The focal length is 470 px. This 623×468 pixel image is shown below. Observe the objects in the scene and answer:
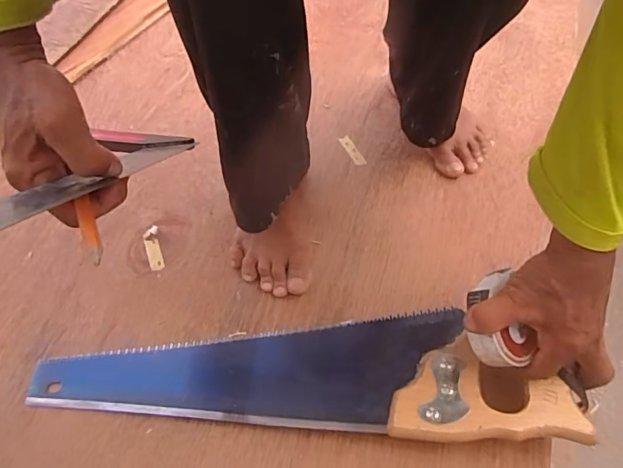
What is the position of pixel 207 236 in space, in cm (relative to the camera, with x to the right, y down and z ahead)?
(-13.2, 0.4, 59.6)

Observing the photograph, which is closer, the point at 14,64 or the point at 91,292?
the point at 14,64

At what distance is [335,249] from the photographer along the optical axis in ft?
1.891

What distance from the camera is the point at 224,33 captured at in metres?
0.371

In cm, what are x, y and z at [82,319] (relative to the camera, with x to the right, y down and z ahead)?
(-25.6, 9.6, 52.8)

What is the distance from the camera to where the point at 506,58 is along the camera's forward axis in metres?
0.794

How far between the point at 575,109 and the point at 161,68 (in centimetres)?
66.9

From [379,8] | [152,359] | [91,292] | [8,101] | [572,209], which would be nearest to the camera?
[8,101]

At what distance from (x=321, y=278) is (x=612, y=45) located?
36.0 cm

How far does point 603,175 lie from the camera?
0.314m

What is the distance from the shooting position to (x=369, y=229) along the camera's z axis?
0.594m

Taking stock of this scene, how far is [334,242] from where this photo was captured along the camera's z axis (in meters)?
0.582

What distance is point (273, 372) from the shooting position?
46.5cm

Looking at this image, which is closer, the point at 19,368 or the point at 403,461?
the point at 403,461

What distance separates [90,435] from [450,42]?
1.649ft

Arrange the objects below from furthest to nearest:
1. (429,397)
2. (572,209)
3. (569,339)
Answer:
(429,397) > (569,339) > (572,209)

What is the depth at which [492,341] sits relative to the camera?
15.52 inches

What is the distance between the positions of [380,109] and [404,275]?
0.988 feet

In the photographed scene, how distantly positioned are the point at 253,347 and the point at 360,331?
113mm

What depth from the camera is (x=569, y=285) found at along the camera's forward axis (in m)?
0.357

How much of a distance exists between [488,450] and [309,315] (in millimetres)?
219

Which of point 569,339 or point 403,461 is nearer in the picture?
point 569,339

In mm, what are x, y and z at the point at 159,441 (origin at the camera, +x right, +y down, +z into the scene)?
(-145, 198, 449)
